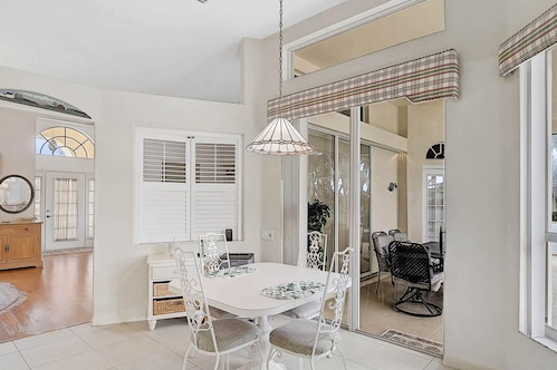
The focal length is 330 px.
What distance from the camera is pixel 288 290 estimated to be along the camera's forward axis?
2.33 metres

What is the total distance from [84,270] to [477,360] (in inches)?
263

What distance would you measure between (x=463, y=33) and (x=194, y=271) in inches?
127

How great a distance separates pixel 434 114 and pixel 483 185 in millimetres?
2104

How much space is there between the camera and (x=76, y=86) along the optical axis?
367 cm

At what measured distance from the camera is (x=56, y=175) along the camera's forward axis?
859 centimetres

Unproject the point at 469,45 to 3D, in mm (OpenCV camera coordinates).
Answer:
(1566, -1140, 2716)

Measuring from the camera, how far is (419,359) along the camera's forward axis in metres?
2.79

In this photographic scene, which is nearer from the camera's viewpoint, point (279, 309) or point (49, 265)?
point (279, 309)

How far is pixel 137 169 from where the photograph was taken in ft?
12.9

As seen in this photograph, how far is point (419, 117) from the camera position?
4745mm

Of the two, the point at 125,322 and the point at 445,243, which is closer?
the point at 445,243

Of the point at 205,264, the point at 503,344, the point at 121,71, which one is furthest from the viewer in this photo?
the point at 121,71

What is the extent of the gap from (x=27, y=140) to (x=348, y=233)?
24.6ft

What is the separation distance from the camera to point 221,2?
143 inches

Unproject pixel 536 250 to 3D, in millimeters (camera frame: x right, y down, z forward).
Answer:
(1839, 468, 2266)

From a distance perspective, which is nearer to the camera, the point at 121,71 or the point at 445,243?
the point at 445,243

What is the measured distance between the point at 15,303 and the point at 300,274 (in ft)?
13.5

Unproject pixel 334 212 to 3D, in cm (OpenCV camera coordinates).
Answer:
(74, 37, 432)

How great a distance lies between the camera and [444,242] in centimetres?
285

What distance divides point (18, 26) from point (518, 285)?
5.73m

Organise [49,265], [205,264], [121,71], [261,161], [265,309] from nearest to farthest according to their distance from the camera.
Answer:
[265,309]
[205,264]
[261,161]
[121,71]
[49,265]

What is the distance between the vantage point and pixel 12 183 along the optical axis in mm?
7242
